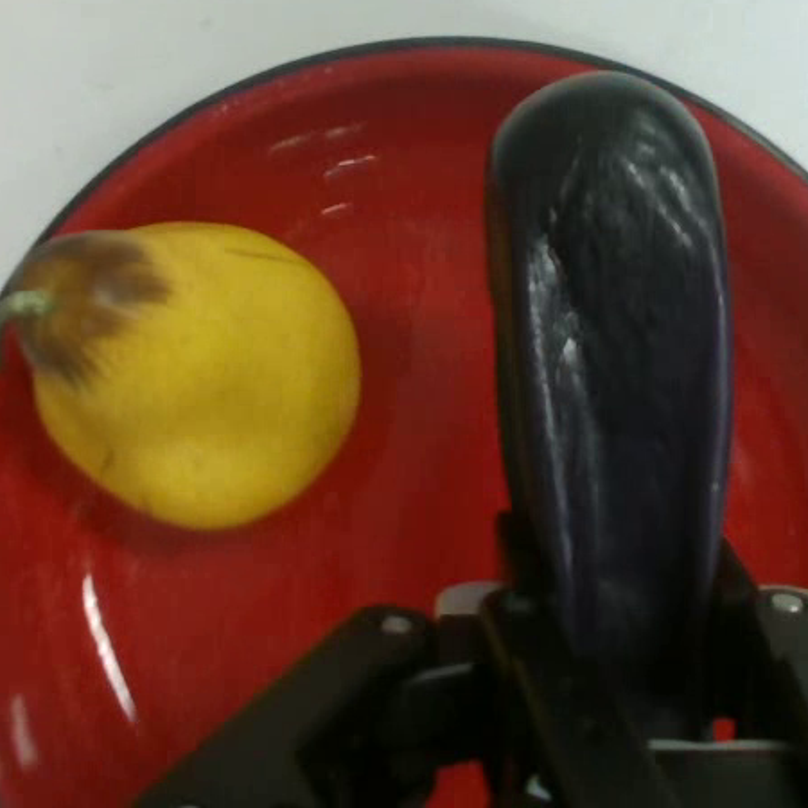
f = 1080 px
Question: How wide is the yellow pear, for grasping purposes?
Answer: 7.3 cm.

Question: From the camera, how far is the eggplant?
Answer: 14.7 cm.

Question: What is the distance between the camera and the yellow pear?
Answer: 22.7 cm.

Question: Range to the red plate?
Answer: 28.8 cm.

